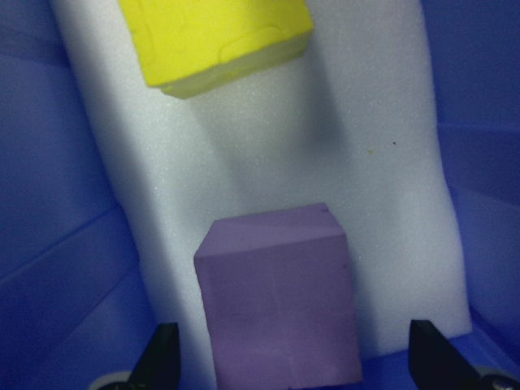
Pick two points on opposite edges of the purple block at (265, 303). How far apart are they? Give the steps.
Physical size ≈ 5.9 cm
Edges: (205, 312), (353, 291)
Size in the image = sqrt((353 - 205)^2 + (312 - 291)^2) = 149 px
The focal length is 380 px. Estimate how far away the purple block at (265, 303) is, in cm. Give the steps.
Distance = focal length * physical size / size in the image = 380 * 5.9 / 149 = 15.0 cm
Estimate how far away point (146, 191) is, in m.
0.199
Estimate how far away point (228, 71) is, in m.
0.153
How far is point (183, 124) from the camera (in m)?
0.193
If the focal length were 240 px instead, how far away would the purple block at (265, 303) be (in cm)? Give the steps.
Distance = focal length * physical size / size in the image = 240 * 5.9 / 149 = 9.5 cm
